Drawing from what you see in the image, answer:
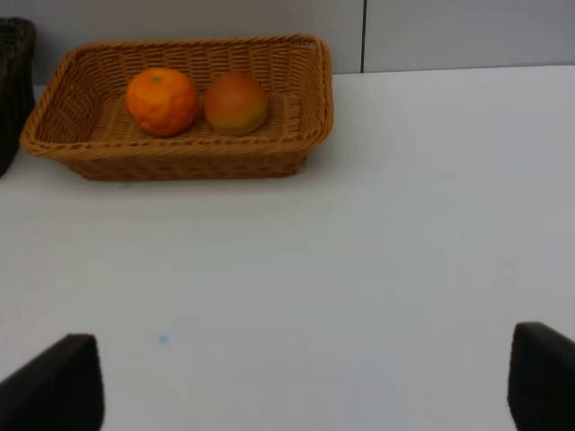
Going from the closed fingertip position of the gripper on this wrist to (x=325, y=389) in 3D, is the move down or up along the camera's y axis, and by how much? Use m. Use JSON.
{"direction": "down", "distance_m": 0.094}

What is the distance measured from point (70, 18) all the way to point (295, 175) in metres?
0.328

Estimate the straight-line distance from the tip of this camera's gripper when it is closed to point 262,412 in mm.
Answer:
294

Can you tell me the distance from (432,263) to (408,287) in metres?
0.035

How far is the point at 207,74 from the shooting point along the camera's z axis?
0.644 metres

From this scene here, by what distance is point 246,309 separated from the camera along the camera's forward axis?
1.491 feet

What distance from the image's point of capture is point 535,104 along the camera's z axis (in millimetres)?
618

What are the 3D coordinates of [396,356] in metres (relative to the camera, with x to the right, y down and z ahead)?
(0.085, 0.105, 0.416)

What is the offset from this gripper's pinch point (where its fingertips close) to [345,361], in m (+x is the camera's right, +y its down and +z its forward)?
(0.041, 0.078, 0.296)

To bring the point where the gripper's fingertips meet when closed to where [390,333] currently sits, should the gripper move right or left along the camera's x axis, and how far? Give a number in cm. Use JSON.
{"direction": "right", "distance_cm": 7.8}

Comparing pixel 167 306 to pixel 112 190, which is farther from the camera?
pixel 112 190

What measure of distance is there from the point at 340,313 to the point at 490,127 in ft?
0.964

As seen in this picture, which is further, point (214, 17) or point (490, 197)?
point (214, 17)

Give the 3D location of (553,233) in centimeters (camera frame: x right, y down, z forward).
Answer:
(23.9, 1.3, 48.8)

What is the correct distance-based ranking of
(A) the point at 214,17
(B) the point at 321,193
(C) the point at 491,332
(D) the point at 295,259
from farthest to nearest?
(A) the point at 214,17, (B) the point at 321,193, (D) the point at 295,259, (C) the point at 491,332

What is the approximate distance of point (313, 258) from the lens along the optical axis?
487 millimetres

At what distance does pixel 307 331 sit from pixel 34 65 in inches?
19.76

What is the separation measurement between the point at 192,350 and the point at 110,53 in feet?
1.252

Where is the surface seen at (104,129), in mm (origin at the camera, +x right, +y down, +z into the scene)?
(-207, -103, 624)

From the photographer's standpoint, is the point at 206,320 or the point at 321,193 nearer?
the point at 206,320

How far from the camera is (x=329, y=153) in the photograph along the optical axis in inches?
23.05

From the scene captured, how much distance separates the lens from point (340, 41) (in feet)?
2.144

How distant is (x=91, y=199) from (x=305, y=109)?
24.8cm

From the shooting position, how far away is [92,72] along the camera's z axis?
25.21 inches

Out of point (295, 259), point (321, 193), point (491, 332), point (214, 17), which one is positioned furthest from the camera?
point (214, 17)

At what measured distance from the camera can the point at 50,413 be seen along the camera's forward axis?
9.8 centimetres

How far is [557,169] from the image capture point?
545 mm
